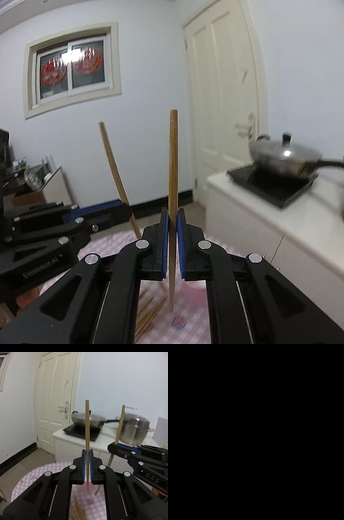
Question: how much deeper in the frame is the white door at <53, 401> than the black induction hob at <76, 430>
Options: 24.7 cm | 42.7 cm
Answer: 42.7 cm

Question: Please tell me the depth of the lidded wok at <94, 419> as seen from the camera.
Options: 20.4 cm | 35.4 cm | 61.3 cm
Answer: 61.3 cm

Question: From where the camera is, is the tall steel pot at <134, 428> the more distant one compared to the point at <60, 416>?
Options: No | Yes
Answer: No

